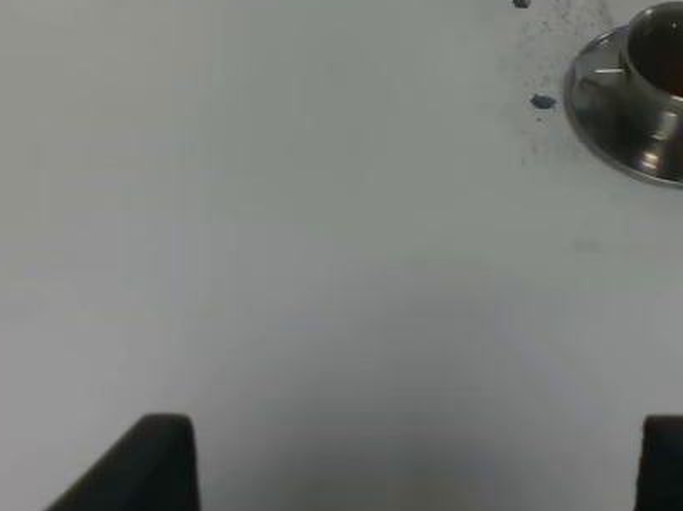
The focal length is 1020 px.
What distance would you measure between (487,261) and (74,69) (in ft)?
0.667

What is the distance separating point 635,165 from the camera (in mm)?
427

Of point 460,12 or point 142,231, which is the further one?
point 460,12

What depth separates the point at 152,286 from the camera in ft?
1.305

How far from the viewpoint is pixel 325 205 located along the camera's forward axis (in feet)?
1.381

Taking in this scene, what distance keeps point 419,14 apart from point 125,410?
0.236m

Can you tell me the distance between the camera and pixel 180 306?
39.3 cm

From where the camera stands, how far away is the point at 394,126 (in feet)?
1.462

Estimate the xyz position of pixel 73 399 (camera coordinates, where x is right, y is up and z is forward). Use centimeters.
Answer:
(-9.4, -5.0, 37.1)

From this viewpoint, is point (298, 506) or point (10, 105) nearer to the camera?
point (298, 506)

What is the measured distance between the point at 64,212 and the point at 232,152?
0.237 ft

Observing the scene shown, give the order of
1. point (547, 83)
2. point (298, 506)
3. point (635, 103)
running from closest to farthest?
point (298, 506), point (635, 103), point (547, 83)

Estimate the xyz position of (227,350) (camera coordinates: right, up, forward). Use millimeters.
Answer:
(-42, -35, 383)

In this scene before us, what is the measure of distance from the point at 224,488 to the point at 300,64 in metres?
0.201

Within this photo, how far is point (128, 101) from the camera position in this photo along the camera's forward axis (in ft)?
1.477

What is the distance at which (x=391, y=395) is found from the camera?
0.374 metres

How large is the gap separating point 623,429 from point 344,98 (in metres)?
0.188

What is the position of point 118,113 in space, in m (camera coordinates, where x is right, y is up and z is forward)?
(-0.096, 0.062, 0.446)

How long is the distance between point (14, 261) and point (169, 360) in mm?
76

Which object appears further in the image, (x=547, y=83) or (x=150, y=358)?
(x=547, y=83)

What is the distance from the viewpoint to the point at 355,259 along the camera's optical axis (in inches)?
16.01

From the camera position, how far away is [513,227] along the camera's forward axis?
0.417m

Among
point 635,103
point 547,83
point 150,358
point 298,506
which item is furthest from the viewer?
point 547,83
